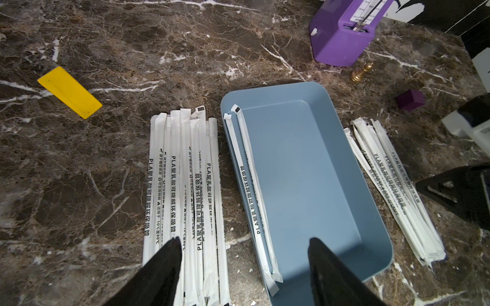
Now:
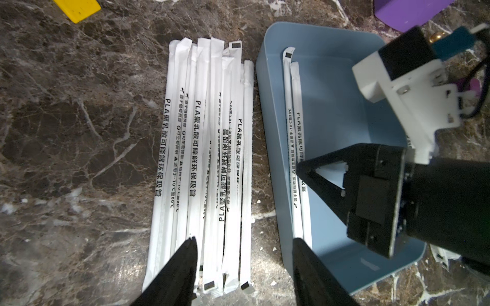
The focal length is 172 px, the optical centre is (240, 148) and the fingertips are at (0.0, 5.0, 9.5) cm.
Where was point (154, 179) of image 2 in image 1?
[143, 222]
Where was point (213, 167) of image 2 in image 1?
[188, 206]
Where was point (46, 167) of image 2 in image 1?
[64, 224]
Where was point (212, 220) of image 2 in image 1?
[191, 250]
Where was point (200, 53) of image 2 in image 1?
[173, 121]
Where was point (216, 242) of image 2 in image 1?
[197, 269]
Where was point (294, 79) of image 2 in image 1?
[242, 125]
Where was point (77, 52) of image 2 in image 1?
[86, 138]
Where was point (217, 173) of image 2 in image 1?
[192, 209]
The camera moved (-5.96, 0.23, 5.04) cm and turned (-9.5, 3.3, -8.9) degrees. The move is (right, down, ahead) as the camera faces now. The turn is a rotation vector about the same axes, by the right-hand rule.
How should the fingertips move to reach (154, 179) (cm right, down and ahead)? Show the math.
Match in image 1: (143, 222)
Lens distortion: small
Corrected for the turn = (143, 222) rotated by (9.5, -3.3, 8.9) degrees = (127, 176)
Shift in x = 127 − 154 = -27 px
Pixels from centre = 127 − 240 = -113 px
Depth = (focal length × move right − pixels from centre × move ahead) ÷ shift = (172 × (-5.96) − (-113) × 5.04) ÷ (-27) = (-1025.12 − (-569.52)) ÷ (-27) = -455.6 ÷ (-27) = 16.9 cm
Right of the camera ≈ -8.4 cm
Down from the camera ≈ 2.9 cm
Offset = (right, down, depth) − fingertips = (-8.4, 2.9, 16.9) − (0.0, 5.0, 9.5) = (-8.4, -2.1, 7.4) cm
If I closed now, would that point be between the fingertips? no
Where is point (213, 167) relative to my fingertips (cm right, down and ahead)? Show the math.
Match in image 1: (188, 206)
Lens distortion: small
Corrected for the turn = (188, 206) rotated by (9.5, -3.3, 8.9) degrees = (173, 167)
Shift in x = 173 − 213 = -40 px
Pixels from centre = 173 − 240 = -67 px
Depth = (focal length × move right − pixels from centre × move ahead) ÷ shift = (172 × (-5.96) − (-67) × 5.04) ÷ (-40) = (-1025.12 − (-337.68)) ÷ (-40) = -687.44 ÷ (-40) = 17.2 cm
Right of the camera = (x − centre x) × depth ÷ focal length = (213 − 240) × 17.2 ÷ 172 = -2.7 cm
Down from the camera = (y − centre y) × depth ÷ focal length = (167 − 148) × 17.2 ÷ 172 = 1.9 cm
Offset = (right, down, depth) − fingertips = (-2.7, 1.9, 17.2) − (0.0, 5.0, 9.5) = (-2.7, -3.1, 7.7) cm
If I closed now, would that point be between the fingertips? no
